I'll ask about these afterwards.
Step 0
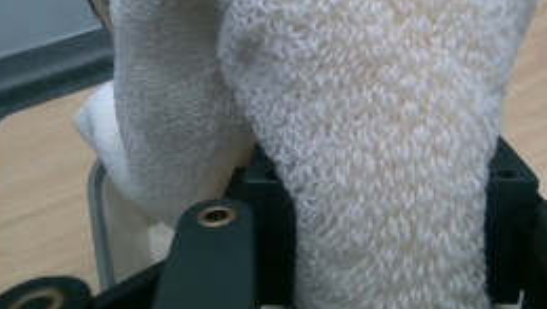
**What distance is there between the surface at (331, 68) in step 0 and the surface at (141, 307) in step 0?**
1.8 inches.

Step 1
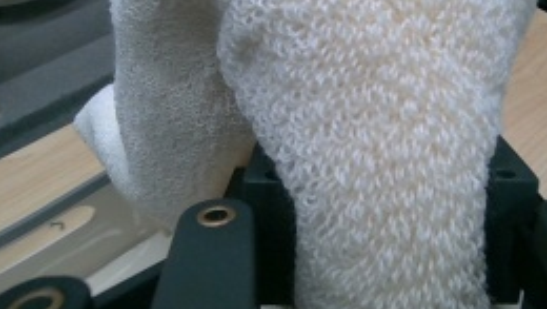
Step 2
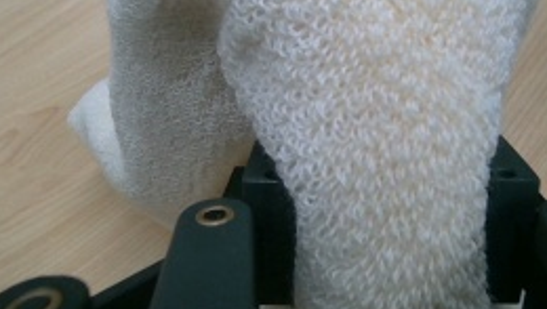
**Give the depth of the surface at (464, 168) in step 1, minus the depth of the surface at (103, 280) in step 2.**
-6.8 inches.

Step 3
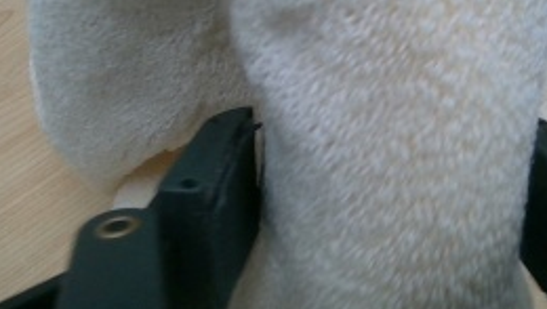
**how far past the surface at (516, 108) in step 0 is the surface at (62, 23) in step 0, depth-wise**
38.2 inches.

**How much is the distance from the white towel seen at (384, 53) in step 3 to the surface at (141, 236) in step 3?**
1.7 inches.

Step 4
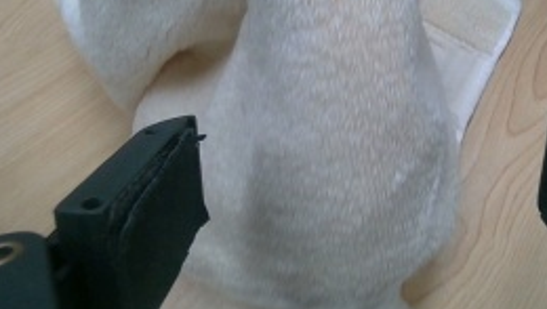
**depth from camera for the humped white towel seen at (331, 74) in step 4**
4.4 inches.

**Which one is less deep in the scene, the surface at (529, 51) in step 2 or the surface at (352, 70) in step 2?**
The surface at (352, 70) in step 2.

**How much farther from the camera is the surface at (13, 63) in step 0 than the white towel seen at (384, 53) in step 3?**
53.5 inches.

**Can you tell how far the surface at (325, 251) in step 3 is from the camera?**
3.0 inches.

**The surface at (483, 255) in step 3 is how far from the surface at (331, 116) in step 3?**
1.3 inches.

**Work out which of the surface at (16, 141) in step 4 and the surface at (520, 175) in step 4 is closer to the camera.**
The surface at (520, 175) in step 4.

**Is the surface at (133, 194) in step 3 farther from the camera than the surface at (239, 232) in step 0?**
Yes.

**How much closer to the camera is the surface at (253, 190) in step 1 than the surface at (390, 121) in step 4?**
1.4 inches.

